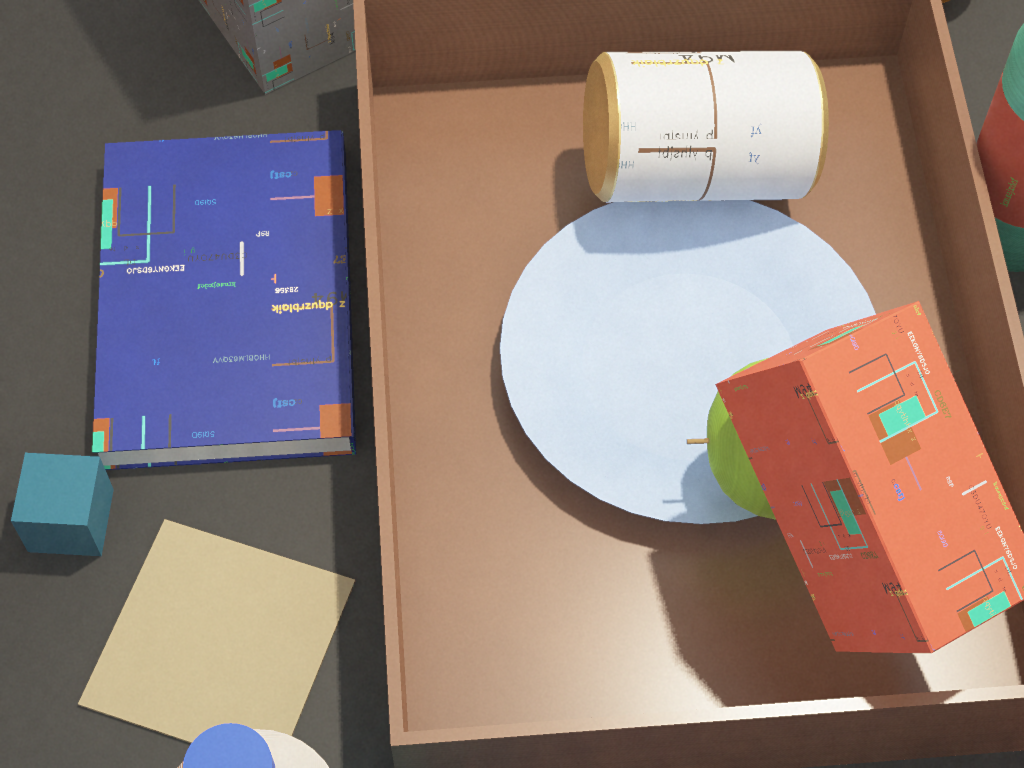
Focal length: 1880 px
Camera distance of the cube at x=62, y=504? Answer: 86.6 cm
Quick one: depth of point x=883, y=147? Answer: 100.5 cm
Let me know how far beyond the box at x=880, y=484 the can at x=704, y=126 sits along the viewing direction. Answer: 16.6 cm
